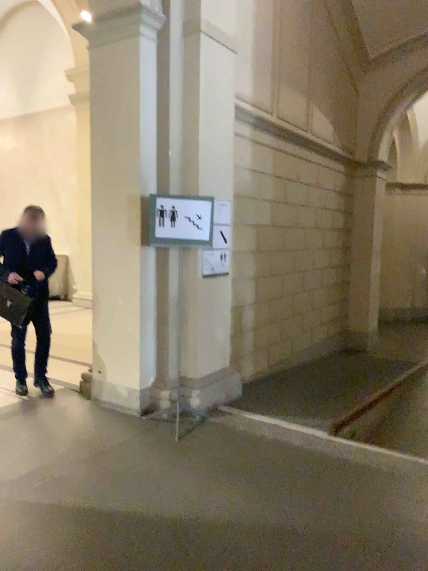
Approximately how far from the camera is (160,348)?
4.05 metres

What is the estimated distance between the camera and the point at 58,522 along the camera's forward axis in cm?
249

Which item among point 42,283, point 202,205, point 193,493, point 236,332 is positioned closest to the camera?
point 193,493

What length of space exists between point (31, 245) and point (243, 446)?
2.51 m

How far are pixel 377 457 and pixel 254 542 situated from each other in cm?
127

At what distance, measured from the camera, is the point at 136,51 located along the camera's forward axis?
379 centimetres

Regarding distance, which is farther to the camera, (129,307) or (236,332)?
(236,332)

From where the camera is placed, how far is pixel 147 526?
247 cm

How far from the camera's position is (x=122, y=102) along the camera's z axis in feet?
12.5

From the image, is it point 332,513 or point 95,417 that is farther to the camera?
point 95,417

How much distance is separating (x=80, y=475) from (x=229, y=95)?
3.25 metres

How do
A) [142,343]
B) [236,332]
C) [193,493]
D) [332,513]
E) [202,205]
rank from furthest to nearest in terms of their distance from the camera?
[236,332], [142,343], [202,205], [193,493], [332,513]

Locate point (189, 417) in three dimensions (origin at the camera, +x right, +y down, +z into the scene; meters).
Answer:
(-0.21, 1.09, 3.88)

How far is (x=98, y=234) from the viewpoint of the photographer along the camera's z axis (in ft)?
13.2

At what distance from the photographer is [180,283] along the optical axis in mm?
3949

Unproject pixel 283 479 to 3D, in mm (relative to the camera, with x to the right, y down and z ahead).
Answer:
(427, 1224, 2967)

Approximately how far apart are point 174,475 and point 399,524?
4.37 ft

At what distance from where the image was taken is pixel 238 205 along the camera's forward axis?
16.0 ft

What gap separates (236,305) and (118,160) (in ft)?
6.15

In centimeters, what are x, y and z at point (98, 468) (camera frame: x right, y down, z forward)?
(-75, 119, 306)

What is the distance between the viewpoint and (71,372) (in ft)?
16.3

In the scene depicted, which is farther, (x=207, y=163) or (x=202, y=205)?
(x=207, y=163)

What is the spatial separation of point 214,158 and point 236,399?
7.17 feet
